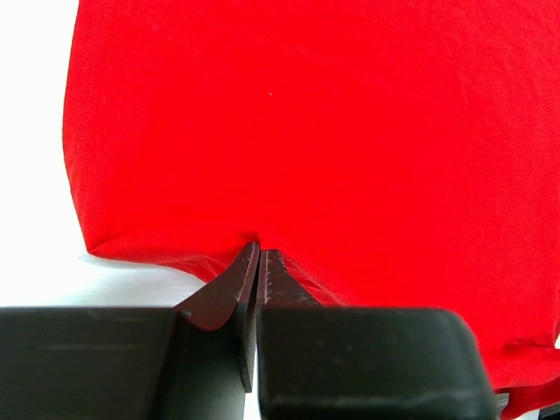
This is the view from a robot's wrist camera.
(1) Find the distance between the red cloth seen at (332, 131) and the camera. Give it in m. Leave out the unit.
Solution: 0.252
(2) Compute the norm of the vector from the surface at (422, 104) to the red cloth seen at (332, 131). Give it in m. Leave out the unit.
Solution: 0.092
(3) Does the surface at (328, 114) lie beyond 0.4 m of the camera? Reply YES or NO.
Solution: NO
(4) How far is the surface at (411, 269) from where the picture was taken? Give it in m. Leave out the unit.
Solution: 0.304
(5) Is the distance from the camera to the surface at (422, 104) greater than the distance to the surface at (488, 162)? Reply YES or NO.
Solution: NO
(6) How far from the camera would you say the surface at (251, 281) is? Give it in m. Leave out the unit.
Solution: 0.103
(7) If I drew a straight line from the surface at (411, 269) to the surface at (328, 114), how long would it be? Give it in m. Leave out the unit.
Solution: 0.157
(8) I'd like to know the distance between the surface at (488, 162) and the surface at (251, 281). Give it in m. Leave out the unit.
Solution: 0.319
